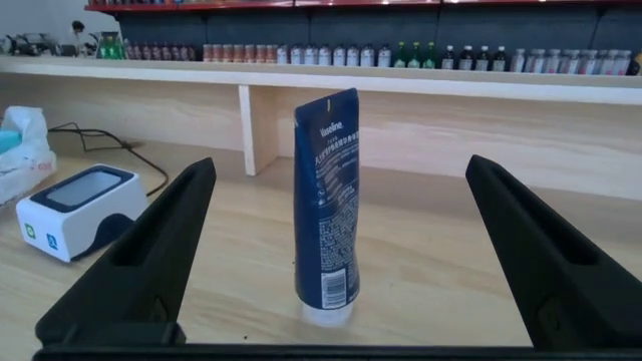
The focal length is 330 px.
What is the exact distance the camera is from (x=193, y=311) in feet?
1.015

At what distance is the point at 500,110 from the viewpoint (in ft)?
1.630

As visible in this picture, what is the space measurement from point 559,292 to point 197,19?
2.657 meters

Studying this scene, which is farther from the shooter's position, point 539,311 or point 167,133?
point 167,133

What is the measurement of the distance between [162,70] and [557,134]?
63.1cm

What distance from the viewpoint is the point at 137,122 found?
75.5cm

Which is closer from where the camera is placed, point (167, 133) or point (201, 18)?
point (167, 133)

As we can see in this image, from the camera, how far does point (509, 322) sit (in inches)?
11.61

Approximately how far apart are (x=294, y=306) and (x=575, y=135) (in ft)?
1.531

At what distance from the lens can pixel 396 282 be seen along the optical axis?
34.2 cm

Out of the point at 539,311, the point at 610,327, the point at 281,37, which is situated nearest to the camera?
the point at 610,327

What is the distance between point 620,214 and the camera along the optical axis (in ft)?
1.508

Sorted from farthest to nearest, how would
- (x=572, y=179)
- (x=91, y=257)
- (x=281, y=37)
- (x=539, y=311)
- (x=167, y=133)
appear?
1. (x=281, y=37)
2. (x=167, y=133)
3. (x=572, y=179)
4. (x=91, y=257)
5. (x=539, y=311)

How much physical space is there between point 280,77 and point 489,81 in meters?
0.282

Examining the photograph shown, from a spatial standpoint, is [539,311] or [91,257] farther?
[91,257]

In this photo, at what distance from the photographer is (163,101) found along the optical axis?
70.6 centimetres

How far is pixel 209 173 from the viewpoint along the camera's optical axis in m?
0.118

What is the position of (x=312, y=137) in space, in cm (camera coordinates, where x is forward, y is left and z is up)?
(19.4, 0.5, 2.5)

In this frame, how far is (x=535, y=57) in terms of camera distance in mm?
1601

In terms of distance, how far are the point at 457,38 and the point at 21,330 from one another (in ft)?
6.926

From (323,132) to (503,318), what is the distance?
0.245m

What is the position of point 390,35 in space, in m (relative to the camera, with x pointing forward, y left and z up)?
(1.983, -0.420, 0.877)

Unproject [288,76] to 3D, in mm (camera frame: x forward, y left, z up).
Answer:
(487, 48, 154)
